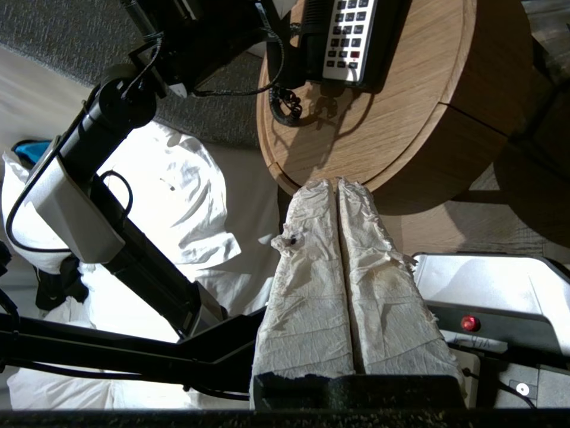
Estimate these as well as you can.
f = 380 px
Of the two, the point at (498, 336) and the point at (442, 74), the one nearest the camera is the point at (442, 74).
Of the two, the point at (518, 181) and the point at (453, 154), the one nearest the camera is the point at (453, 154).
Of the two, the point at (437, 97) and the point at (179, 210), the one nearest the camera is the point at (437, 97).
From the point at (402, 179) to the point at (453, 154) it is 7 cm.
